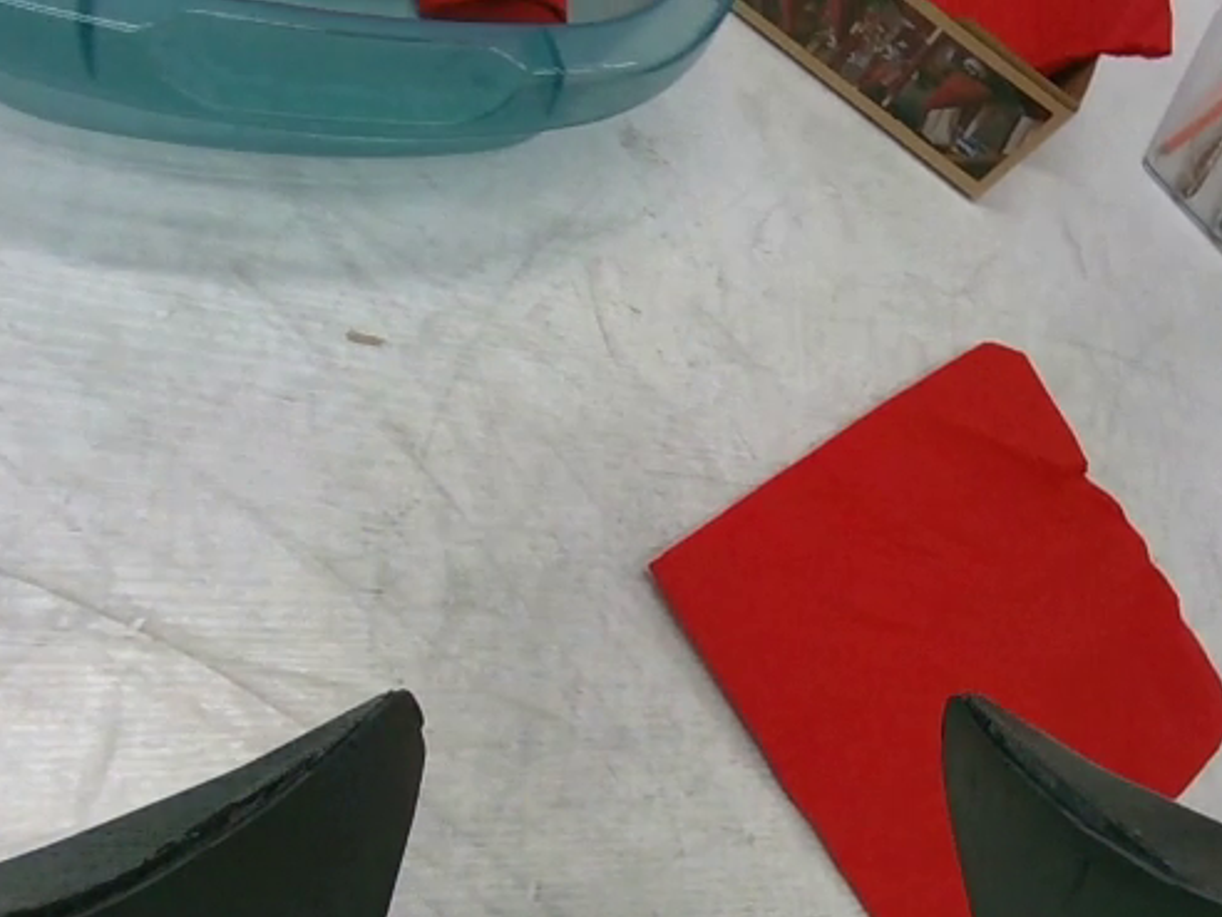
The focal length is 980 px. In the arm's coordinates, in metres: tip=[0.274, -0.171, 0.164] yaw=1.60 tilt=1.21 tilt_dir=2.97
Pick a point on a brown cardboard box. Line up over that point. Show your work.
Brown cardboard box: pixel (947, 90)
Going straight down, the gripper lands at: (461, 786)
Gap right in the picture ≈ 0.154 m
Gap up in the picture ≈ 0.271 m
Picture right, in the arm's axes = (cos(yaw), sin(yaw)) = (cos(1.60), sin(1.60)) = (-0.029, 1.000)
Picture up, in the arm's axes = (-sin(yaw), cos(yaw)) = (-1.000, -0.029)
Move = gap right × picture right + gap up × picture up = 0.154 × (-0.029, 1.000) + 0.271 × (-1.000, -0.029) = (-0.275, 0.146) m
Target = tip + move = (0.274, -0.171) + (-0.275, 0.146) = (-0.001, -0.025) m
Length of the move = √((-0.275)² + 0.146²) = 0.311 m
Lined up before the move (within 0.02 m)? 0.311 ≥ 0.02, so no
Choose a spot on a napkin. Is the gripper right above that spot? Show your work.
Napkin: pixel (940, 552)
Going straight down, the gripper lands at: (461, 786)
Gap right in the picture ≈ 0.170 m
Gap up in the picture ≈ 0.095 m
Picture right, in the arm's axes = (cos(yaw), sin(yaw)) = (cos(1.60), sin(1.60)) = (-0.029, 1.000)
Picture up, in the arm's axes = (-sin(yaw), cos(yaw)) = (-1.000, -0.029)
Move = gap right × picture right + gap up × picture up = 0.170 × (-0.029, 1.000) + 0.095 × (-1.000, -0.029) = (-0.100, 0.167) m
Target = tip + move = (0.274, -0.171) + (-0.100, 0.167) = (0.174, -0.004) m
Length of the move = √((-0.100)² + 0.167²) = 0.195 m
Lined up (within 0.02 m)? 0.195 ≥ 0.02, so no
